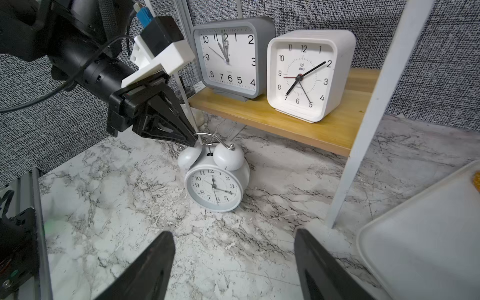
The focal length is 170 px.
Q: What's the hand-relative offset to the small white square clock at pixel (304,75)?
1) right: 80 mm, then down: 69 mm, then forward: 149 mm
2) right: 80 mm, then up: 69 mm, then forward: 149 mm
3) left: 80 mm, then down: 69 mm, then forward: 149 mm
4) left: 80 mm, then up: 69 mm, then forward: 149 mm
A: 2
Q: Work out how much the end effector should move sideways and vertically to point at the grey-blue clock at pixel (228,57).
1) left: 12 mm, then down: 86 mm
2) left: 12 mm, then up: 86 mm
A: 2
Q: How far should you strafe to line up with the white twin-bell alarm clock at pixel (215,187)?
1) left: 35 mm
2) right: 35 mm
A: 1
